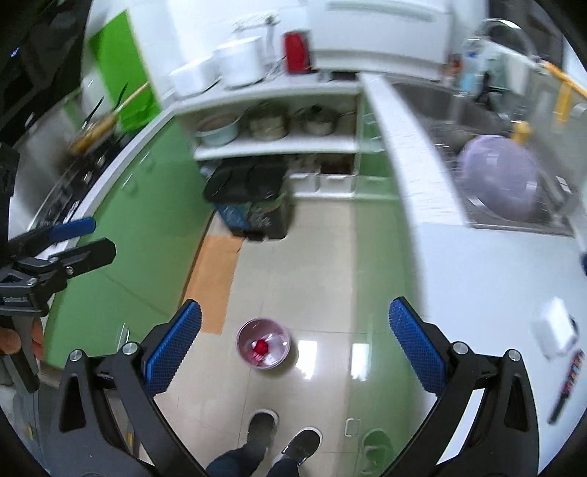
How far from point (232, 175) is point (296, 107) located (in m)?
0.550

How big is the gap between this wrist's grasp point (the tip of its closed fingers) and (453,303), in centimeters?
19.5

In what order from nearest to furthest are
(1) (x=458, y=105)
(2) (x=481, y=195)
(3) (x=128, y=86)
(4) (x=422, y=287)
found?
(4) (x=422, y=287) → (2) (x=481, y=195) → (1) (x=458, y=105) → (3) (x=128, y=86)

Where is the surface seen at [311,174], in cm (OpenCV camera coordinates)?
(10.0, -36.2, 124.5)

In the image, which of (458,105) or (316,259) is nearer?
(458,105)

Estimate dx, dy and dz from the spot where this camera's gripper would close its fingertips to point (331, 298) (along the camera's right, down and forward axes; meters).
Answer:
(0.180, 0.262, 0.939)

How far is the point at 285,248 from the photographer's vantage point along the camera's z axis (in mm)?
1268

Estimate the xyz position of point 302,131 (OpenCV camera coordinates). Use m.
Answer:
(0.046, -0.609, 1.193)

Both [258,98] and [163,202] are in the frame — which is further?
[163,202]

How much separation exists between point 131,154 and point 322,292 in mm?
1082

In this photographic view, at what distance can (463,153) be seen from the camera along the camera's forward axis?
350 mm

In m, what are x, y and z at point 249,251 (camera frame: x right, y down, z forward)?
(-0.255, 0.080, 1.284)

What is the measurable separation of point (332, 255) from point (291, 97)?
93.0 centimetres

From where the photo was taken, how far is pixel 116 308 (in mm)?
647

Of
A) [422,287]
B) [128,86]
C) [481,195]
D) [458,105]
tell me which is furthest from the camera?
[128,86]

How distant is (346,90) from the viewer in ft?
2.500

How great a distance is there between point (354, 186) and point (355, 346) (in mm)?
861

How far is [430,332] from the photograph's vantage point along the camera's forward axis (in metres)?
0.073

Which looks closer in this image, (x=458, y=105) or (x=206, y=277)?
(x=458, y=105)

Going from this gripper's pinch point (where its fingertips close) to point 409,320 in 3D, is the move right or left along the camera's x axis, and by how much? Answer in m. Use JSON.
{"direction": "right", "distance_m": 0.049}

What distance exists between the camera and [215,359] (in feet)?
3.077

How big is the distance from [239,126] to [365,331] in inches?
49.65

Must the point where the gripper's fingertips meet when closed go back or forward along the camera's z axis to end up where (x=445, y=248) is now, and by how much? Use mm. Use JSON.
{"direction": "forward", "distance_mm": 110}

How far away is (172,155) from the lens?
0.973m

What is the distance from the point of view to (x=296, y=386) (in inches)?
32.99

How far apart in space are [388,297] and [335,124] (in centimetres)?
103.0

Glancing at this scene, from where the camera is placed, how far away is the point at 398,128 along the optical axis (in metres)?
0.410
